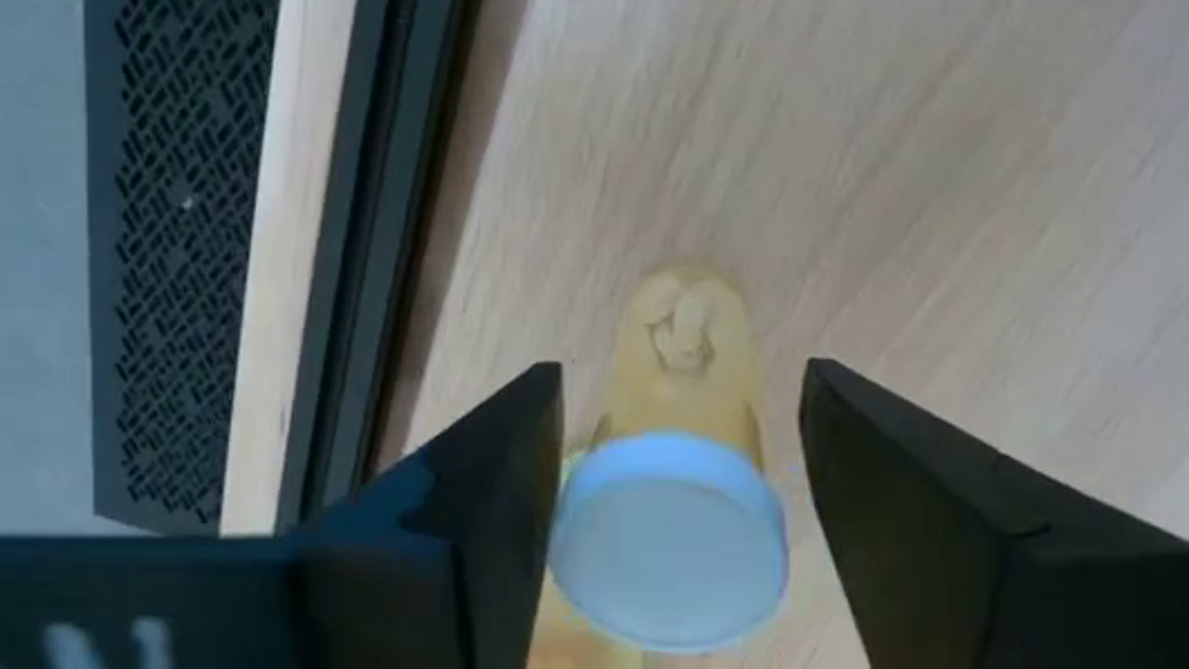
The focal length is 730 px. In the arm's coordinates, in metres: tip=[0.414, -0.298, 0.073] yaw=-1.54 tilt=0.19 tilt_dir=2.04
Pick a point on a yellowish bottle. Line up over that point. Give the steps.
Yellowish bottle: at (669, 501)
Where the gripper would land: (683, 389)
Gap right in the picture ≈ 0.000 m
Gap up in the picture ≈ 0.008 m (measured in the arm's xy plane; from this camera angle, the point appears below the landing spot)
Picture right, in the arm's axes = (cos(yaw), sin(yaw)) = (cos(-1.54), sin(-1.54)) = (0.031, -1.000)
Picture up, in the arm's axes = (-sin(yaw), cos(yaw)) = (1.000, 0.031)
Move = gap right × picture right + gap up × picture up = 0.000 × (0.031, -1.000) + 0.008 × (1.000, 0.031) = (0.008, 0.000) m
Goal = tip + move = (0.414, -0.298) + (0.008, 0.000) = (0.422, -0.298) m
Length of the move = √(0.008² + 0.000²) = 0.008 m
Lined up already (within 0.02 m)? 0.008 < 0.02, so yes
